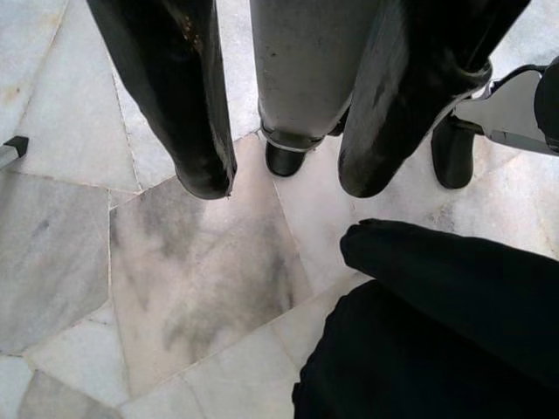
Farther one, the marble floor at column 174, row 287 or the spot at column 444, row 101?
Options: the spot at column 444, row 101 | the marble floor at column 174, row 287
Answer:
the marble floor at column 174, row 287
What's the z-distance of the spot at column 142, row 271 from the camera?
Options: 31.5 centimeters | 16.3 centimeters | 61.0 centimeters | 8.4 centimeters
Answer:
61.0 centimeters
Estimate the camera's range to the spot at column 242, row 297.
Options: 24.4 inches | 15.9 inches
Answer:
24.4 inches
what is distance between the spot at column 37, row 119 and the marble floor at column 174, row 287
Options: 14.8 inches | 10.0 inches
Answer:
14.8 inches
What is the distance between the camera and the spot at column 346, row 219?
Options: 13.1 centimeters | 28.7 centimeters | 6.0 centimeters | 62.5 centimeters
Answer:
62.5 centimeters
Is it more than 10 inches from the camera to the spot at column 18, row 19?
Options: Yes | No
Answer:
Yes
